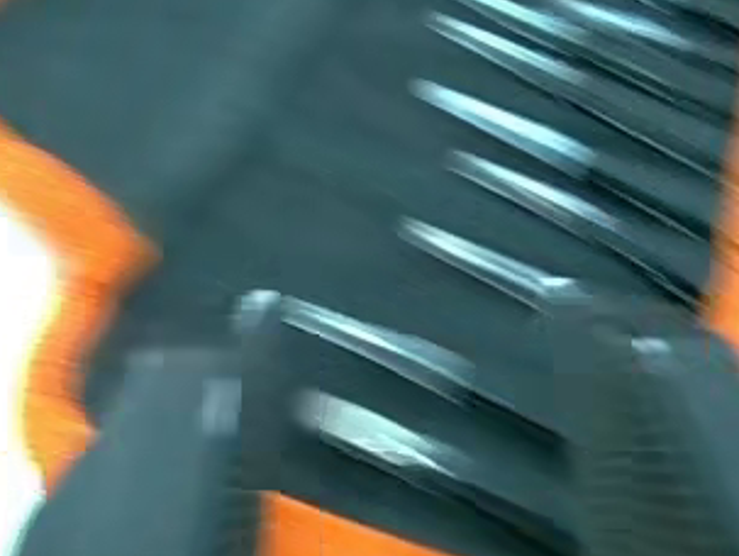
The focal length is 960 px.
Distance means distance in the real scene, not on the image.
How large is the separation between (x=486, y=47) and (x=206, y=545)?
14.5cm

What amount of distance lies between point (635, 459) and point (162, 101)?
11.7 centimetres

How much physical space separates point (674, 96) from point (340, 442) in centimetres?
10.0

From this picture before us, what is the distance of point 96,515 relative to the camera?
0.065 meters

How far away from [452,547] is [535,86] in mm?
95

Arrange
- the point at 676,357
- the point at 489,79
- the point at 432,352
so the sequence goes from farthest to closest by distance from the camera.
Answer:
the point at 489,79 → the point at 432,352 → the point at 676,357

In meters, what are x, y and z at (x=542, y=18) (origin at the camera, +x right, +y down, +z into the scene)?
(0.035, -0.052, 0.195)

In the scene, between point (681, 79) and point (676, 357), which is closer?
point (676, 357)

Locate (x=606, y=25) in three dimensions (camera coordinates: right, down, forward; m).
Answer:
(0.047, -0.051, 0.195)

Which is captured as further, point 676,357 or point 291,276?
point 291,276

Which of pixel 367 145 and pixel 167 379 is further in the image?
pixel 367 145

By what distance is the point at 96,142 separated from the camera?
0.159m

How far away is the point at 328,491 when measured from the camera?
0.124 meters

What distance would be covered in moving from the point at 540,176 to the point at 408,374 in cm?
5.0

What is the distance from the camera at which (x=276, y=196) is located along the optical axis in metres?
0.158

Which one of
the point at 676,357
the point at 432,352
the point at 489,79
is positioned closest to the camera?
the point at 676,357

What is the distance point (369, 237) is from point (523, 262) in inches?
0.97

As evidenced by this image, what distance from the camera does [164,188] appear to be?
154 mm

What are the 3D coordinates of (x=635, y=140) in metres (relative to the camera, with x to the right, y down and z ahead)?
(0.047, -0.025, 0.175)

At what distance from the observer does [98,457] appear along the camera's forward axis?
2.74 inches

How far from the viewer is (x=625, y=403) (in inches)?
3.11

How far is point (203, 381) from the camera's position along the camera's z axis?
3.03 inches

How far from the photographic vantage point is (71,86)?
168mm
